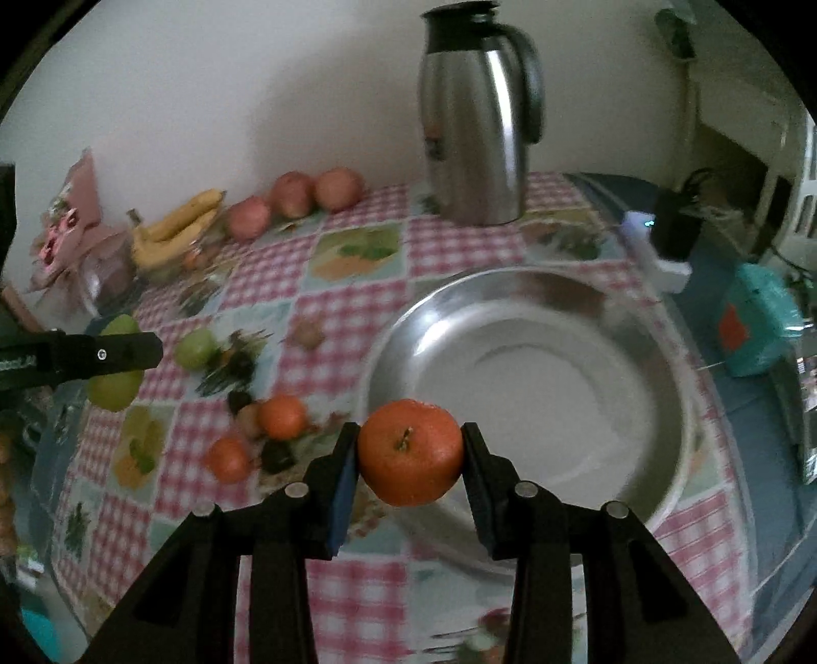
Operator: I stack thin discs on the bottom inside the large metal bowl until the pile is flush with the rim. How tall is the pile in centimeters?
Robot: 3.0cm
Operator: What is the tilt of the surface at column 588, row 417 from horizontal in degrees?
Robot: 2°
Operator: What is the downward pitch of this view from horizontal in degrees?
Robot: 50°
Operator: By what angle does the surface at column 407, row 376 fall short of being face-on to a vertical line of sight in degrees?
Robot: 40°
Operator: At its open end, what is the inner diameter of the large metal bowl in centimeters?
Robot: 21.3cm
